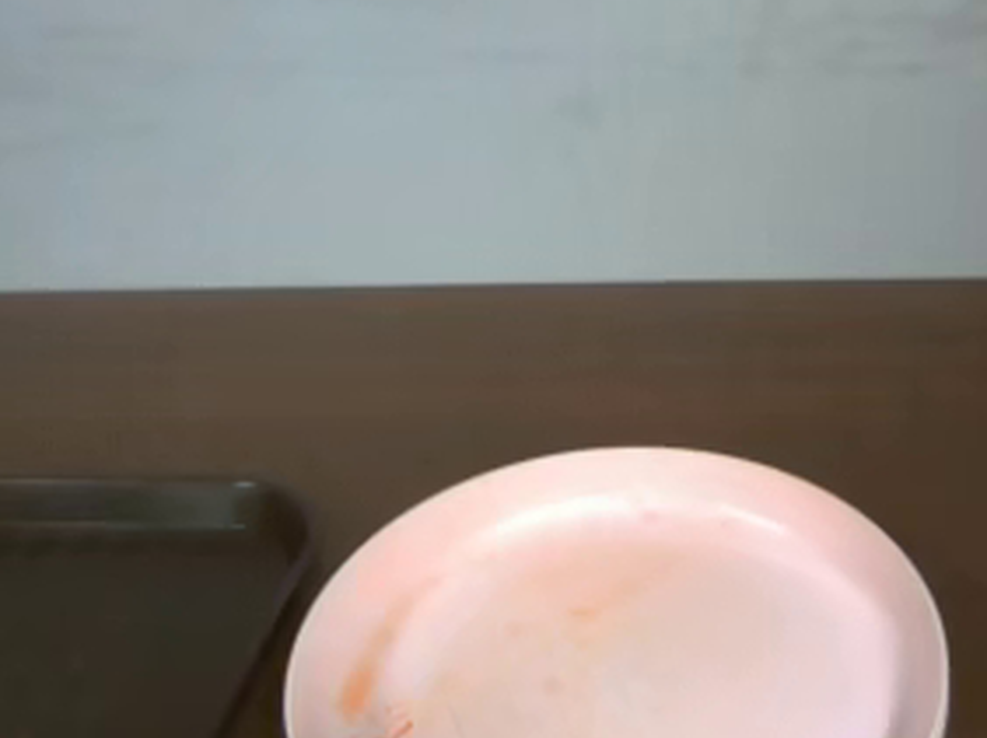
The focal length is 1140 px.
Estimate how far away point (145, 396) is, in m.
0.53
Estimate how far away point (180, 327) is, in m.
0.60
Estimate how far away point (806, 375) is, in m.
0.52
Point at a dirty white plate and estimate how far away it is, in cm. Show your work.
Location: (614, 683)
Opposite edges: (285, 704), (946, 704)
Size in pixels = 946 - 285 = 661 px
True size ≈ 18.3 cm
Distance = focal length * true size / size in pixels = 1140 * 18.3 / 661 = 31.6 cm
